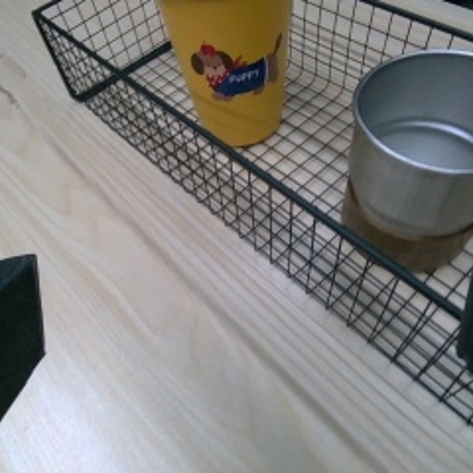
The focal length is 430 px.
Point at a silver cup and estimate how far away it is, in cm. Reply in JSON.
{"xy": [454, 111], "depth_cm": 21.6}
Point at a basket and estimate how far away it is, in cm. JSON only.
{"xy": [257, 172], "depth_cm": 18.2}
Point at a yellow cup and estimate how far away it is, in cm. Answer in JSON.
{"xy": [229, 34], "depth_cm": 22.4}
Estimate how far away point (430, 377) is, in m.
0.200
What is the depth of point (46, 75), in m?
0.391
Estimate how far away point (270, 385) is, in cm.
20.9
